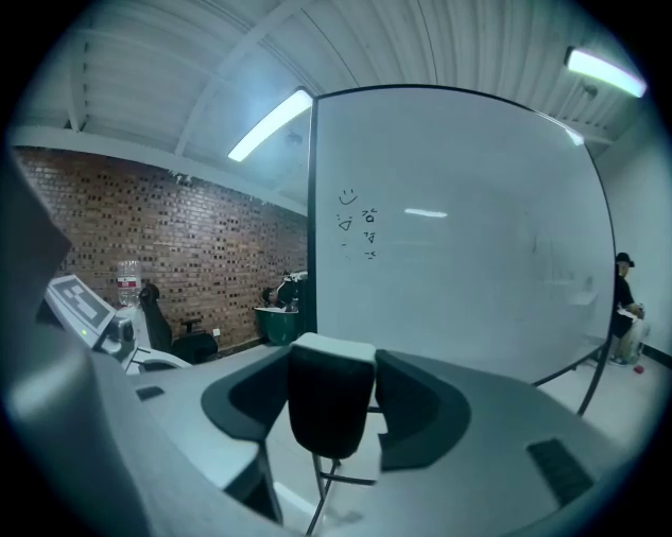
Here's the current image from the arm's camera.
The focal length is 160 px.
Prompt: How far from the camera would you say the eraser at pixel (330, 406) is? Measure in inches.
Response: 3.2in

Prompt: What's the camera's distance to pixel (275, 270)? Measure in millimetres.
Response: 2822mm

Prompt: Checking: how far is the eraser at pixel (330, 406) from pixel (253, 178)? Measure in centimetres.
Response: 316.5cm

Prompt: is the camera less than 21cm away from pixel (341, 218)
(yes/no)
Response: No

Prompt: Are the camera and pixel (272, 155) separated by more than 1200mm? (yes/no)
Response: Yes

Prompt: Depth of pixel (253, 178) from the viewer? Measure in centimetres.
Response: 237.7cm

